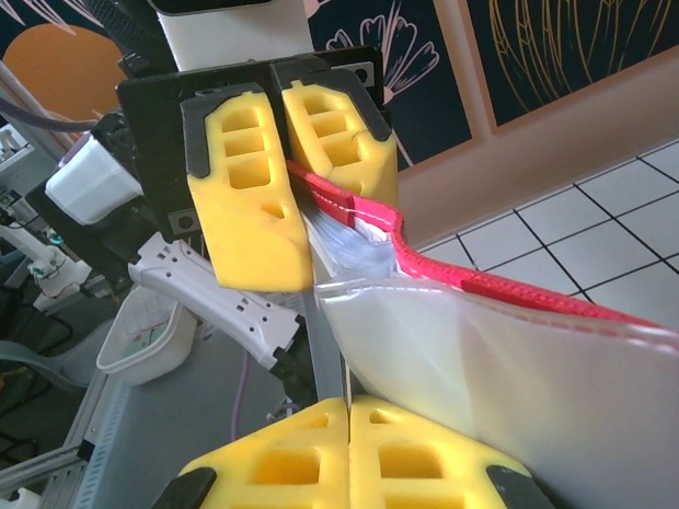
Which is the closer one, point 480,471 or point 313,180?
point 480,471

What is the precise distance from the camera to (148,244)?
0.473m

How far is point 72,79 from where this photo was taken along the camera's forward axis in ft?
1.977

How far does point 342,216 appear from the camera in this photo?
97 mm

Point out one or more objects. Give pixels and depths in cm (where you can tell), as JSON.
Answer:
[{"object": "white tub", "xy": [141, 339]}, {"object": "red cover", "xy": [481, 281], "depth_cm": 5.9}]

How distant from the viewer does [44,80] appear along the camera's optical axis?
0.600 metres

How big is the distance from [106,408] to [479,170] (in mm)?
805

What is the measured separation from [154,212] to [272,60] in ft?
0.244

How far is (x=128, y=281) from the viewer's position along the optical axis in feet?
1.542

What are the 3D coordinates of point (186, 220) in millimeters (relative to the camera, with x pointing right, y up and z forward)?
(-63, 14, 178)

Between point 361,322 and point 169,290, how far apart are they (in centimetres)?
44.3

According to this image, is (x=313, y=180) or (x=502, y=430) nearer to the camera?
(x=502, y=430)

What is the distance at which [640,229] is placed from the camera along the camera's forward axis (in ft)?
1.890

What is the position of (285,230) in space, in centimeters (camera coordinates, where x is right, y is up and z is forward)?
(-1.3, 0.6, 10.2)

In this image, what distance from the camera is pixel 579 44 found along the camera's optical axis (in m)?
0.646

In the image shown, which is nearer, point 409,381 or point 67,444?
point 409,381

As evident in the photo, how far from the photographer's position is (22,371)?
2.851m

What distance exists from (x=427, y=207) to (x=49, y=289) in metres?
1.074
